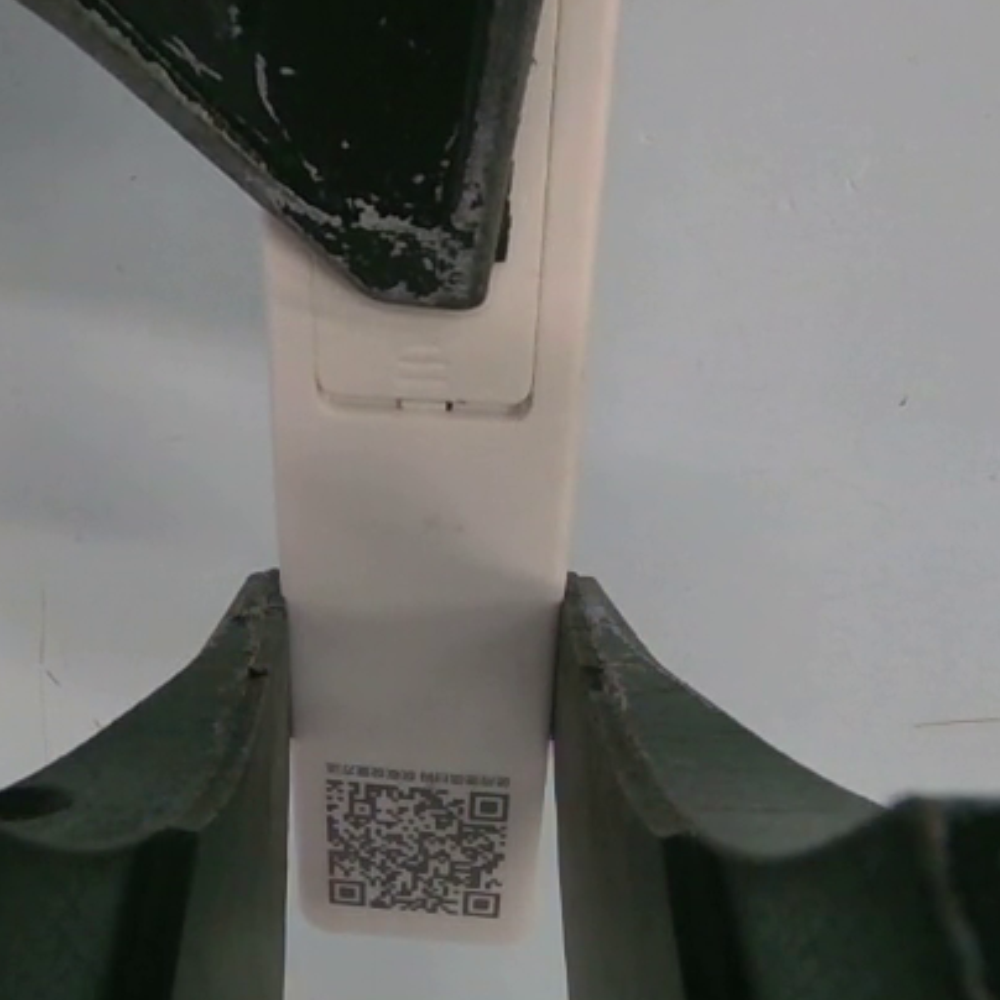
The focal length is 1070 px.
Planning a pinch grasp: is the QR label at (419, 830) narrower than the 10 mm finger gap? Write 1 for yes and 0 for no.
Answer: 0
